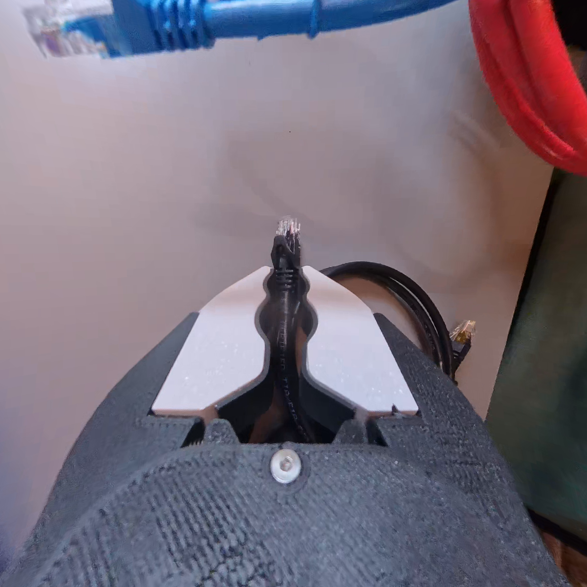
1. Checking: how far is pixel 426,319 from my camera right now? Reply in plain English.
Pixel 426,319 appears at a camera distance of 6.7 inches.
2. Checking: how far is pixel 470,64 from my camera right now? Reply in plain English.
Pixel 470,64 appears at a camera distance of 7.6 inches.
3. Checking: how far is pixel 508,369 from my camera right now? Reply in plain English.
Pixel 508,369 appears at a camera distance of 8.6 inches.
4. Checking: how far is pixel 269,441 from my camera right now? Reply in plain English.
Pixel 269,441 appears at a camera distance of 5.9 inches.
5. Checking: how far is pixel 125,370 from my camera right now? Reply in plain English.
Pixel 125,370 appears at a camera distance of 4.9 inches.
